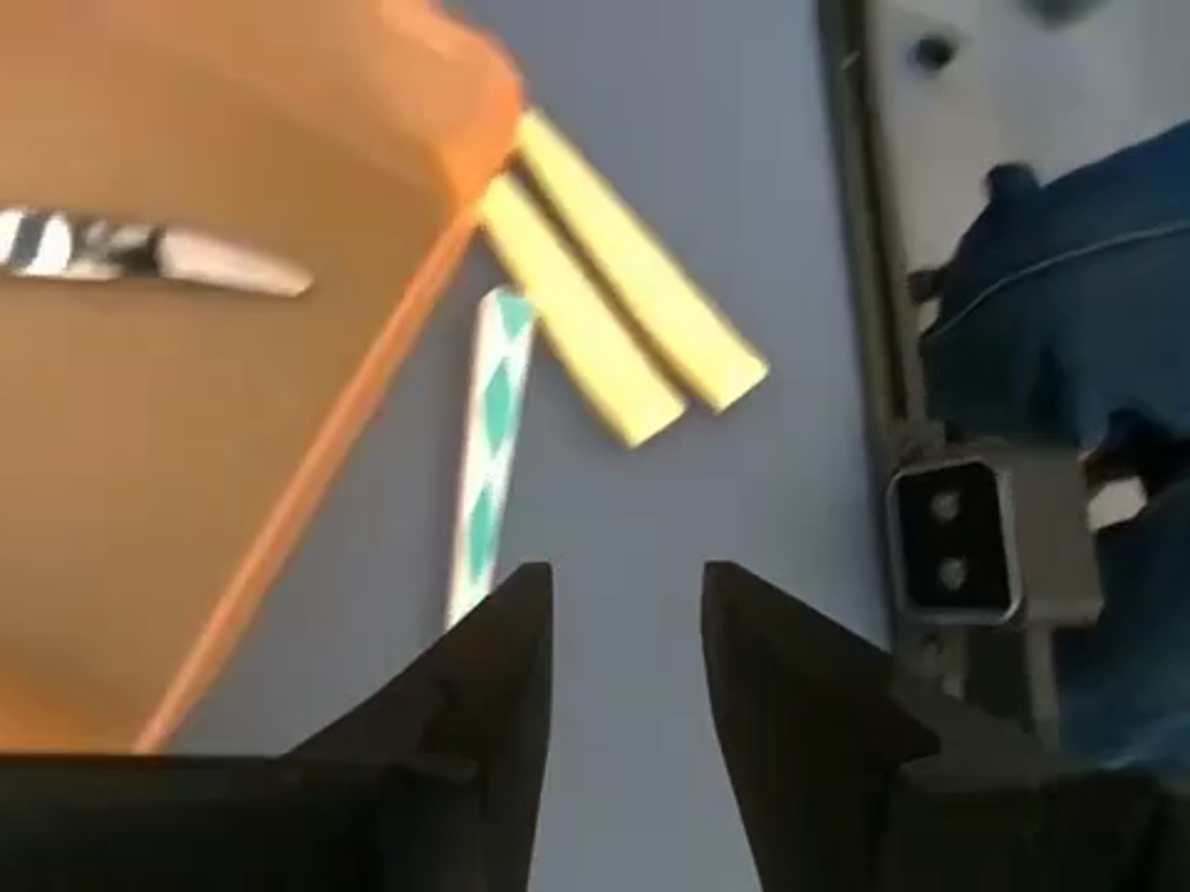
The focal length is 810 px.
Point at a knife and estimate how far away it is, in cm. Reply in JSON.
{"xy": [33, 244], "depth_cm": 20.9}
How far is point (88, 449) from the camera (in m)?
0.205
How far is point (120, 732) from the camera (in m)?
0.194
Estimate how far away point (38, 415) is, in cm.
20.4
